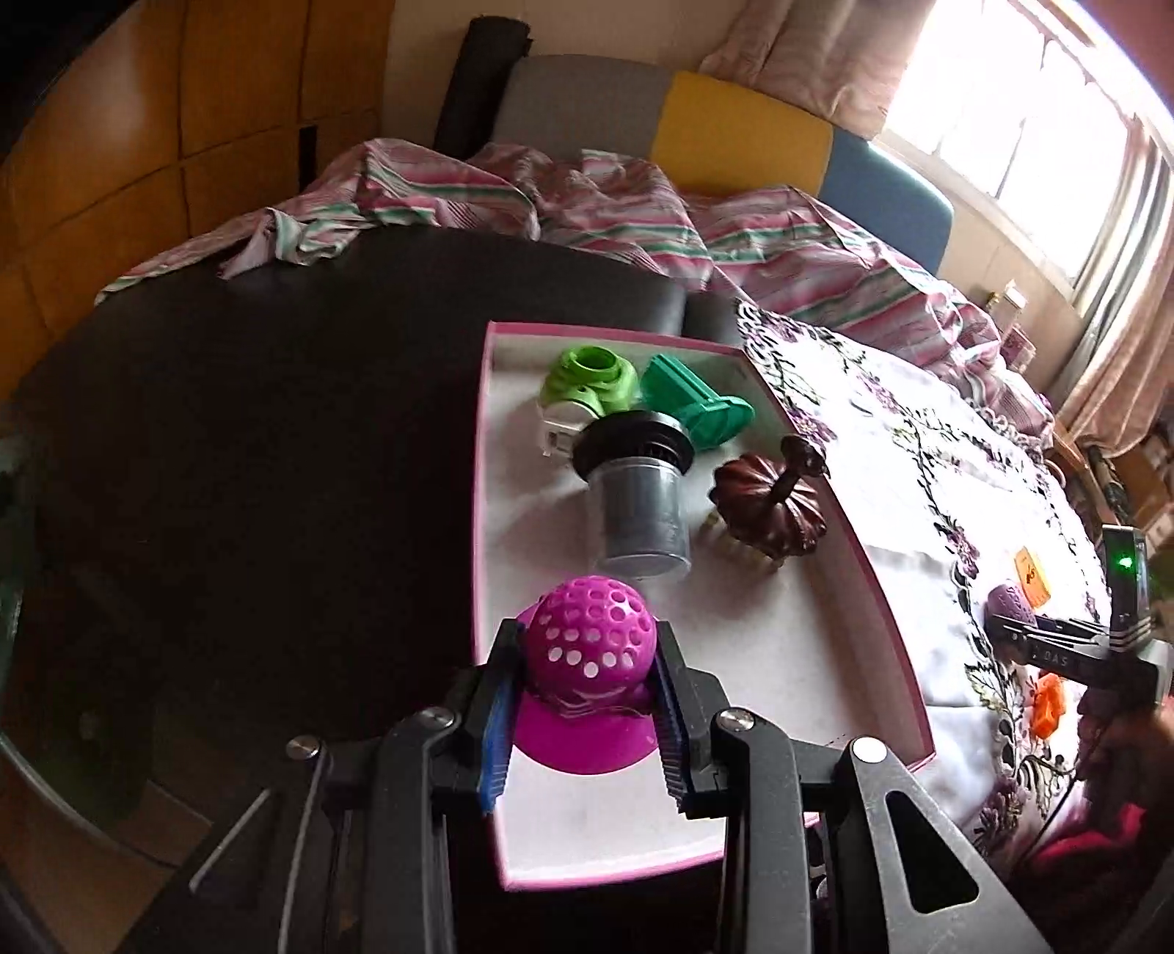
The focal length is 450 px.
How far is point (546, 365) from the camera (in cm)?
29.3
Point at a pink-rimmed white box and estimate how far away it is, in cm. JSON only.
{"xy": [805, 643], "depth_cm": 19.7}
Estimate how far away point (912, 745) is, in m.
0.147
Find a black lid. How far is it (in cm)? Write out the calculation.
Pixel: (629, 432)
Edges: (573, 447), (690, 440)
Apparent size = sqrt((690 - 573)**2 + (447 - 440)**2) = 117 px
Real size ~ 5.4 cm
Distance from the camera = focal length * real size / apparent size = 450 * 5.4 / 117 = 20.8 cm
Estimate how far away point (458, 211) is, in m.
0.521
